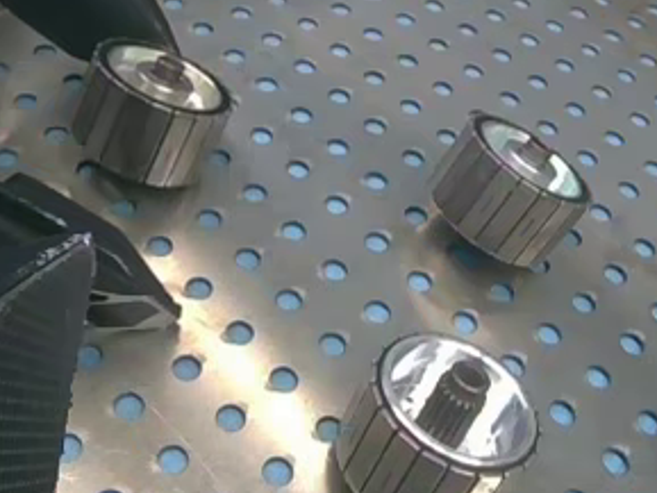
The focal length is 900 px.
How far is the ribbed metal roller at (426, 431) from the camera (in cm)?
16.6
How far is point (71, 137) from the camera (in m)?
0.242
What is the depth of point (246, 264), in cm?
22.7
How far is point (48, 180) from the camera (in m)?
0.231
